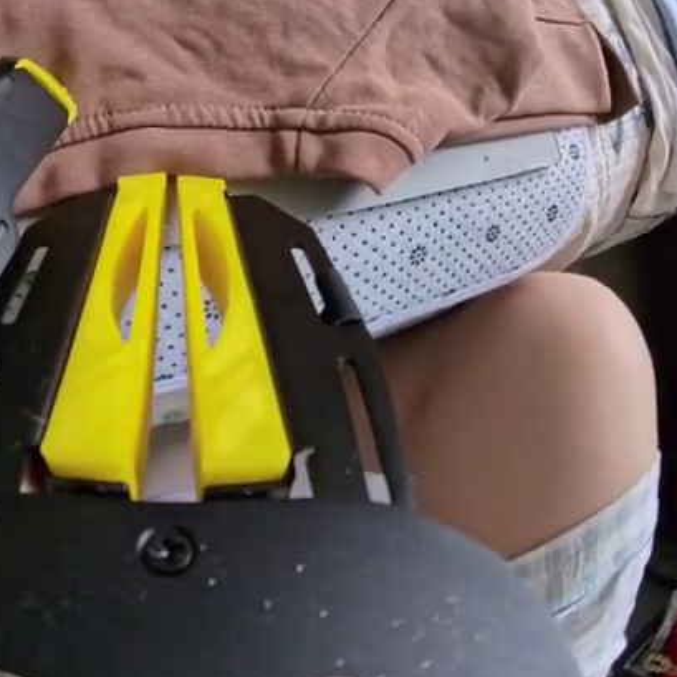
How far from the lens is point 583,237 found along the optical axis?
0.35 metres

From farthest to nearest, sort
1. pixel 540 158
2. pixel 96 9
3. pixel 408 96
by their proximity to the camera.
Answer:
pixel 540 158 → pixel 408 96 → pixel 96 9

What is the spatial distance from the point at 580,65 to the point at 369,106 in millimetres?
197

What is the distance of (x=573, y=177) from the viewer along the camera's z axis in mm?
282

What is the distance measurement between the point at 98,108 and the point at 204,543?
0.16 meters

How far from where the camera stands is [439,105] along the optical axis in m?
0.19

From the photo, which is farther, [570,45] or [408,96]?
[570,45]

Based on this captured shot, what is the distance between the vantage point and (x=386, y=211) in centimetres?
21.9

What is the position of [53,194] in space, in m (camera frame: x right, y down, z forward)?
(-0.101, -0.048, 0.139)

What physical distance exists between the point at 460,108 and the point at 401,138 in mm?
47

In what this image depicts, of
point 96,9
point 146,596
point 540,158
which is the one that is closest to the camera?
point 146,596

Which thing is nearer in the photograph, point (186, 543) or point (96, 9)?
point (186, 543)

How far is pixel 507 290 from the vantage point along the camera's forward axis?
30.7cm

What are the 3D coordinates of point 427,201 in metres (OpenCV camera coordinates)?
(0.046, -0.065, 0.229)

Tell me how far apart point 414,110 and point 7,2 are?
0.18 m

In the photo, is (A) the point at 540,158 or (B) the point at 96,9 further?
(A) the point at 540,158

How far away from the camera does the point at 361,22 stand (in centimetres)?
17.8

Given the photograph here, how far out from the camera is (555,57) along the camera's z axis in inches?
10.02

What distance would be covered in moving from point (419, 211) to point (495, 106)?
0.07 m

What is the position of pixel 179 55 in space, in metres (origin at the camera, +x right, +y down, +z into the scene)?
(-0.058, -0.110, 0.151)

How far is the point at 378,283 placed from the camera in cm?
23.4

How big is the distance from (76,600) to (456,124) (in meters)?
0.21

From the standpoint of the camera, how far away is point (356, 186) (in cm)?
20.2
